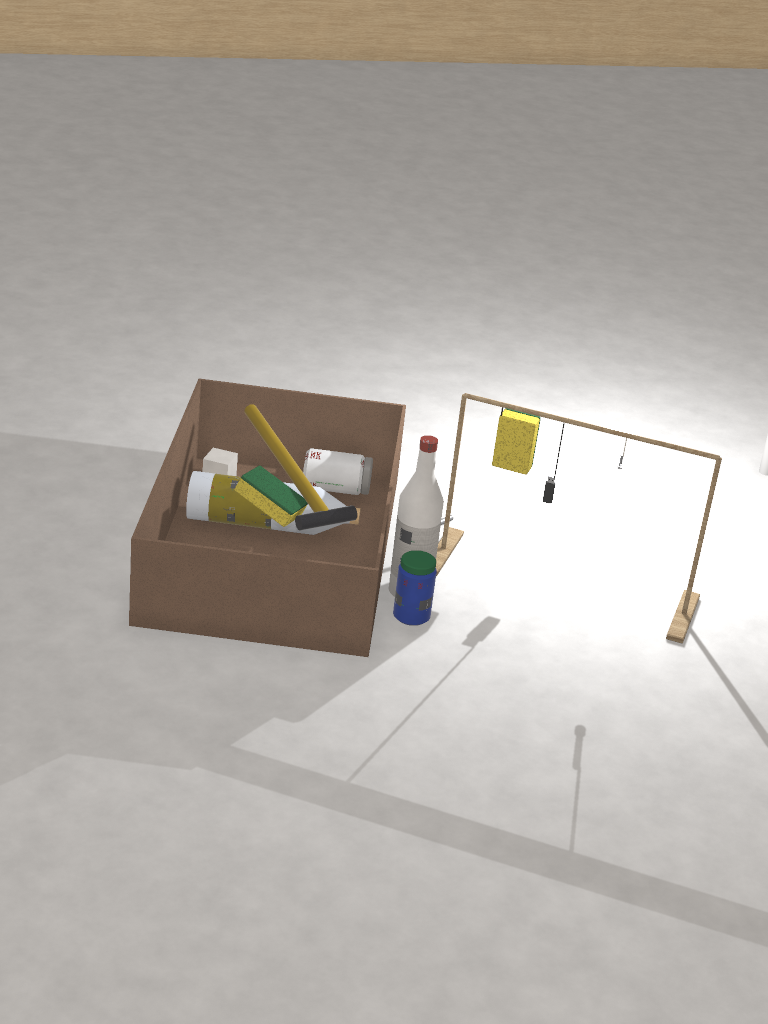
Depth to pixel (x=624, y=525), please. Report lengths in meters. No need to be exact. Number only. 3.2
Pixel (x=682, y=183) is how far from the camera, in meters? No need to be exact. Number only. 5.1
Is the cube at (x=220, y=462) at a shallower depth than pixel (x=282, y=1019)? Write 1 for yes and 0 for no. 0
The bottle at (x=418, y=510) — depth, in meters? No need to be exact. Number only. 2.8
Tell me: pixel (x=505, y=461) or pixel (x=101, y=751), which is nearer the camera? pixel (x=101, y=751)
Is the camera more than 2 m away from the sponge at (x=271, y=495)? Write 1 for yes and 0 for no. 1
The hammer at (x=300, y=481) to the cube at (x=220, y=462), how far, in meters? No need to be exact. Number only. 0.2
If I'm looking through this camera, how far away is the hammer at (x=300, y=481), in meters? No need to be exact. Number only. 3.0
